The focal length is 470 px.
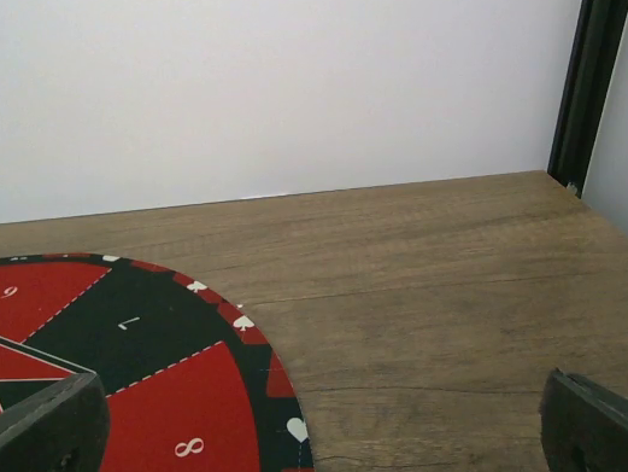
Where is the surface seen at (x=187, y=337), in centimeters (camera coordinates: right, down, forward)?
(-8.1, 6.5, 30.1)

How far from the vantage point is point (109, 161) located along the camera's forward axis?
47.8cm

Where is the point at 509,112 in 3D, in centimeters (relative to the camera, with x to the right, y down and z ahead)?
(20.7, -13.0, 49.5)

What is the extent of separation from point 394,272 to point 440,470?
156 millimetres

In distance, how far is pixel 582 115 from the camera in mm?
476

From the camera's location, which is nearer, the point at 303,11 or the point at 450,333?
the point at 450,333

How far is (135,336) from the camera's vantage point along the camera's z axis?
12.01 inches

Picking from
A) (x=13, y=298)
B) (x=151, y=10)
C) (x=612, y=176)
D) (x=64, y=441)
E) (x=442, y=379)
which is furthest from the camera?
(x=612, y=176)

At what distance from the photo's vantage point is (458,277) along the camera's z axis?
338mm

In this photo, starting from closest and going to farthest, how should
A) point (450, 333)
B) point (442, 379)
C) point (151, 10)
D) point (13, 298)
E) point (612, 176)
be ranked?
point (442, 379) → point (450, 333) → point (13, 298) → point (151, 10) → point (612, 176)

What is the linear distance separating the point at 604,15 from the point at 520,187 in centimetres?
17.2

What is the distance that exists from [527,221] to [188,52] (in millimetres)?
338

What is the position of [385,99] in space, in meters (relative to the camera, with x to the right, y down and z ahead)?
(0.072, -0.138, 0.475)

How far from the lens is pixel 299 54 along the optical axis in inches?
17.49

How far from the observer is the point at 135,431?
0.796ft

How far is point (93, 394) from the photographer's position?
9.1 centimetres

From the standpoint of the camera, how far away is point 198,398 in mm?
258

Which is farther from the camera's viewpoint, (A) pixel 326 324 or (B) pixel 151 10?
(B) pixel 151 10

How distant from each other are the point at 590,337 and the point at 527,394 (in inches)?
2.52

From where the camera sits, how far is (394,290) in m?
0.331

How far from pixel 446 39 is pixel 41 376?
43.5cm

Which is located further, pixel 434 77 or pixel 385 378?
pixel 434 77

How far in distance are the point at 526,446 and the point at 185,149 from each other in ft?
1.298
